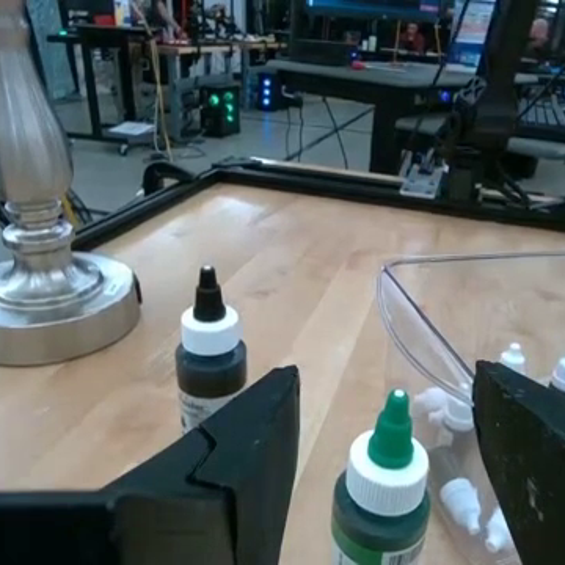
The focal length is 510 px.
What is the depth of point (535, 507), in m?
0.078
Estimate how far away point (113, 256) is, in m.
0.502
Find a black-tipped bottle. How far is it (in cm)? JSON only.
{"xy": [211, 355], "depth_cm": 23.8}
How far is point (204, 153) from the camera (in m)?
3.402
